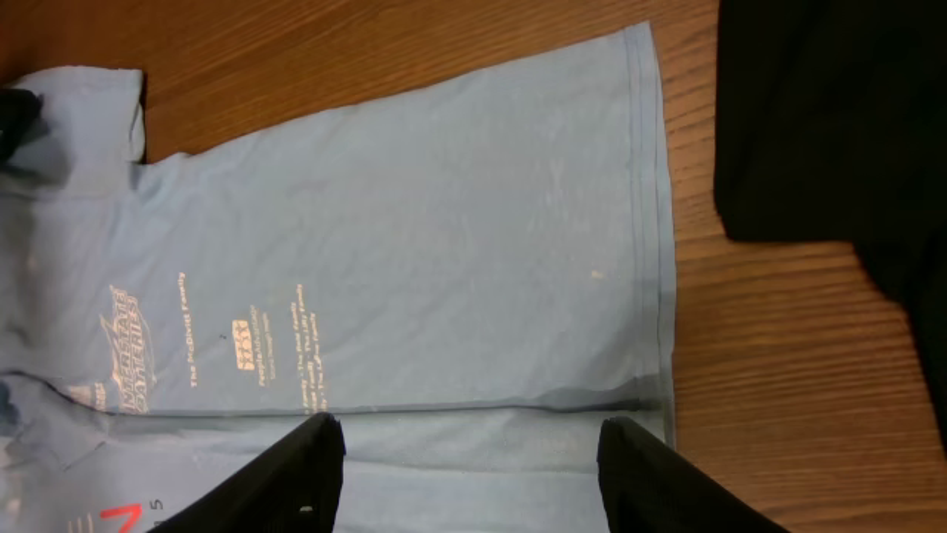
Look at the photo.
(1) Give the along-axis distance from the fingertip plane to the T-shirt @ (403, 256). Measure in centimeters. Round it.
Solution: I'd say 24 cm.
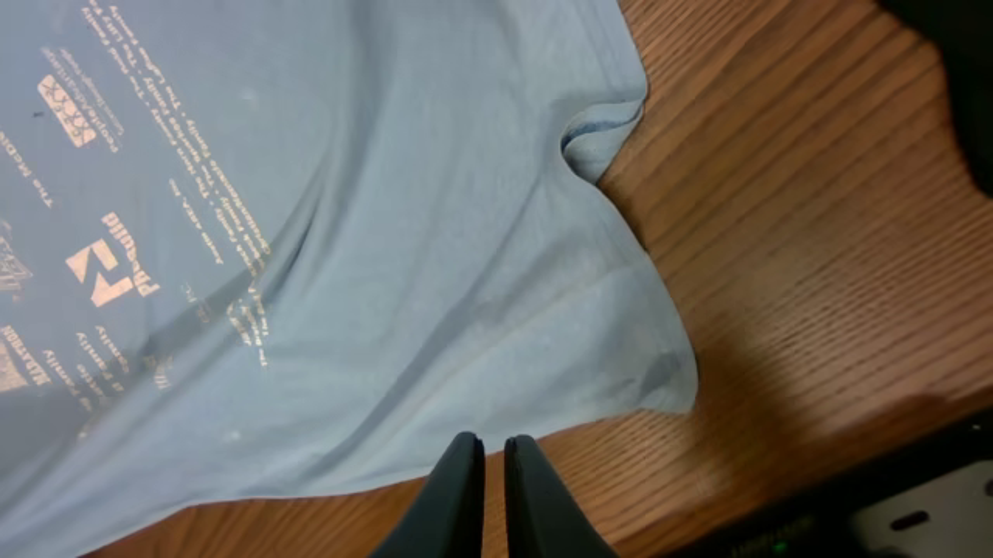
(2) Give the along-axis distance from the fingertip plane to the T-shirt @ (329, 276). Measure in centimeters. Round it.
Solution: I'd say 19 cm.
